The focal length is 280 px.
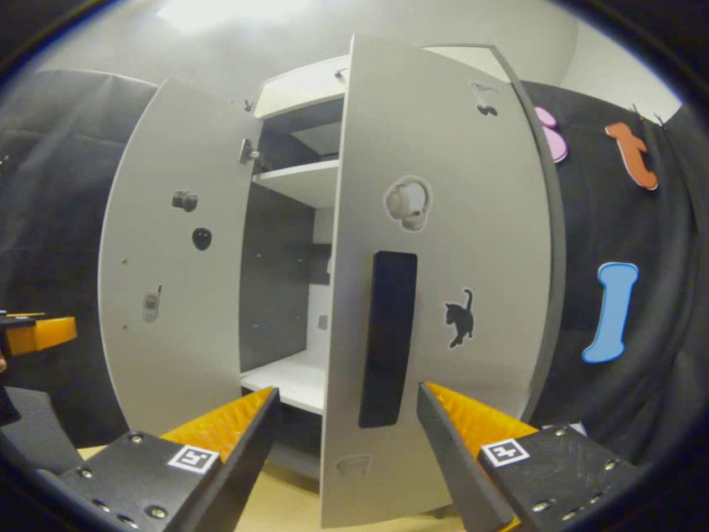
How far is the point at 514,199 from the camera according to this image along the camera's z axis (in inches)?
9.63

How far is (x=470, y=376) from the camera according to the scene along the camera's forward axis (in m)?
0.223

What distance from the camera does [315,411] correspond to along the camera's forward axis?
362 mm

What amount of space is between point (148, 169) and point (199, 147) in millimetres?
98

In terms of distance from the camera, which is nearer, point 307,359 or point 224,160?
point 224,160

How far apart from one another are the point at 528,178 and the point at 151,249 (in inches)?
18.74

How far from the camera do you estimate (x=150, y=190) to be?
0.259 metres

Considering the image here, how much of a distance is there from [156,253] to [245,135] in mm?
283

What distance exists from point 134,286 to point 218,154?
0.259 m

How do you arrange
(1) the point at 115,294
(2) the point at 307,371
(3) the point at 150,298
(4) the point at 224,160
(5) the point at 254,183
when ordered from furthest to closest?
(2) the point at 307,371 > (5) the point at 254,183 > (4) the point at 224,160 > (3) the point at 150,298 > (1) the point at 115,294

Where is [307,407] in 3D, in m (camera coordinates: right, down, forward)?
(-0.073, 0.255, 0.368)

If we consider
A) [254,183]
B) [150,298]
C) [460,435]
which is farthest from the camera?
[254,183]

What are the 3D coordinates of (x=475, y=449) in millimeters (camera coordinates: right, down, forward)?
(48, 79, 72)

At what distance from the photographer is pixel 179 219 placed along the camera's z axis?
30.9cm

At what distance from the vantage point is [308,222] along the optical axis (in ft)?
2.058

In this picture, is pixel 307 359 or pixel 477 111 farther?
pixel 307 359

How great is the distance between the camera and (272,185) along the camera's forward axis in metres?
0.475

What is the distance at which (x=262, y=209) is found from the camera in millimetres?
482

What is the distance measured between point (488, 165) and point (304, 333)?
0.584m

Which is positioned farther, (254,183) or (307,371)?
(307,371)

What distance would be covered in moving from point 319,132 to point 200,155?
28.5 cm

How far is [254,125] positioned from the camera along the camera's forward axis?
41.9 cm

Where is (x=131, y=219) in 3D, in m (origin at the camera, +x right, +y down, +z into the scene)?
(-0.272, -0.070, 0.239)
